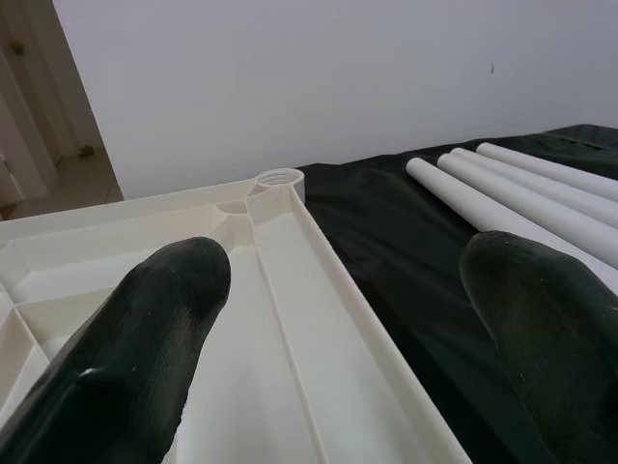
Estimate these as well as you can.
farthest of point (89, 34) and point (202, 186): Point (202, 186).
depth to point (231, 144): 20.0 inches.
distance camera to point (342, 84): 20.9 inches.
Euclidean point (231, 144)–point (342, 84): 6.7 inches.
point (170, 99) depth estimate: 18.3 inches.
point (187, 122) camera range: 19.0 inches.
